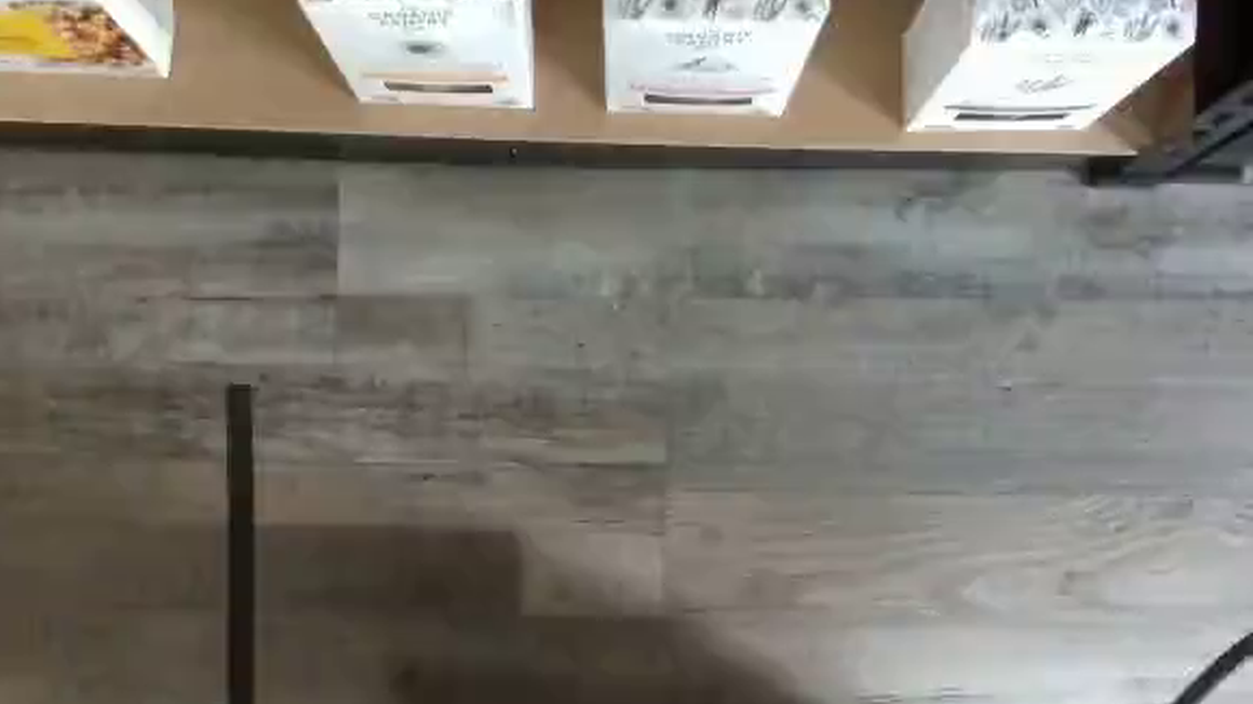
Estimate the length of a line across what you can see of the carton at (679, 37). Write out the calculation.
Actual span ≈ 11.7 cm
Edge pixels: (605, 37), (815, 37)
Apparent span = 815 - 605 = 210 px
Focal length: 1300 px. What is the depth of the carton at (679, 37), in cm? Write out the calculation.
Distance from the camera = focal length · actual span / apparent span = 1300 · 11.7 / 210 = 72.4 cm
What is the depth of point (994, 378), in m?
0.955
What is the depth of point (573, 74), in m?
0.893
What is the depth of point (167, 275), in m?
0.973
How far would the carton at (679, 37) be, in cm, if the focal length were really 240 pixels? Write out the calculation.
Distance from the camera = focal length · actual span / apparent span = 240 · 11.7 / 210 = 13.4 cm
